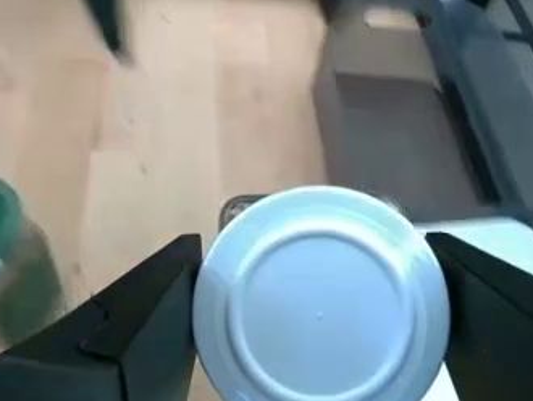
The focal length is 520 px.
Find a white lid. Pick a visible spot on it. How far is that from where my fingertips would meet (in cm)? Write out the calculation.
Where the fingertips would meet: pixel (312, 254), depth ≈ 10.9 cm
White lid: pixel (320, 296), depth ≈ 8.7 cm
Ahead = object depth - fingertip depth = 8.7 - 10.9 = -2.2 cm
Right of the fingertips ≈ -0.1 cm
Down from the fingertips ≈ 0.3 cm
Straight-line distance = √(ahead² + right² + down²) = √((-2.2)² + (-0.1)² + 0.3²) = 2.2 cm
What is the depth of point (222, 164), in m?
0.39
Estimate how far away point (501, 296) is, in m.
0.08
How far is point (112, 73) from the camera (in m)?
0.42
